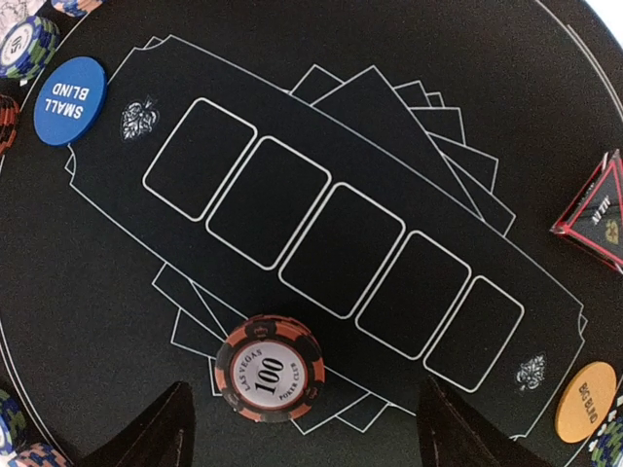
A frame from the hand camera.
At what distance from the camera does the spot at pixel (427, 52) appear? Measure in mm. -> 133 mm
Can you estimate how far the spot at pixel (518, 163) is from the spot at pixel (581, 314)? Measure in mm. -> 86 mm
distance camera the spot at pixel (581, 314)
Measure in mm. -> 127 mm
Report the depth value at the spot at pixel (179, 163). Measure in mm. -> 132 mm
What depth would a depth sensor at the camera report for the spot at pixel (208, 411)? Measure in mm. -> 128 mm
